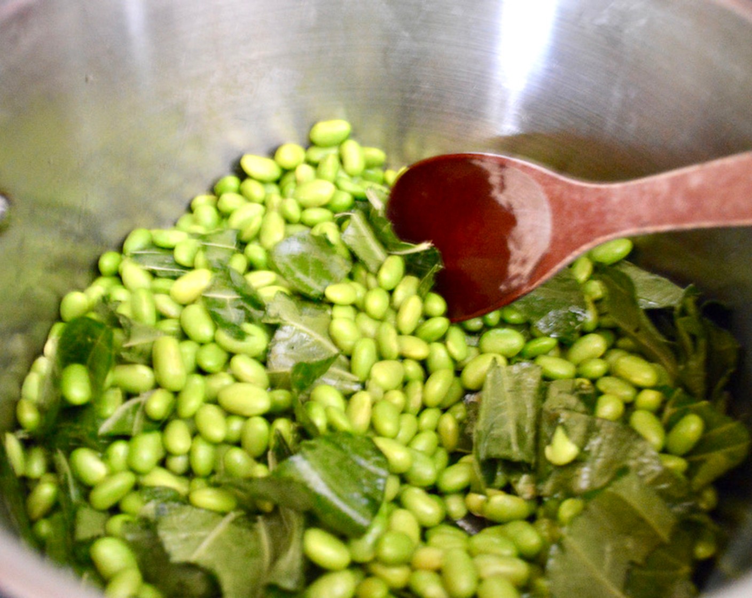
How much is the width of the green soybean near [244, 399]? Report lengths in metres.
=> 0.009 m
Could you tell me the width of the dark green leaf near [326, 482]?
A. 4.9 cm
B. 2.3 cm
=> B
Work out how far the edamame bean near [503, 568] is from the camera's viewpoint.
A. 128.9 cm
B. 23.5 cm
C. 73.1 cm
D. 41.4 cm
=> B
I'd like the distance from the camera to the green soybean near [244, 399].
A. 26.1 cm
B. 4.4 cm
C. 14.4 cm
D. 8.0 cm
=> A
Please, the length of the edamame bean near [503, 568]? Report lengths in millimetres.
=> 14 mm
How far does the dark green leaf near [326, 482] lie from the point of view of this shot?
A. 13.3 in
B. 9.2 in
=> B
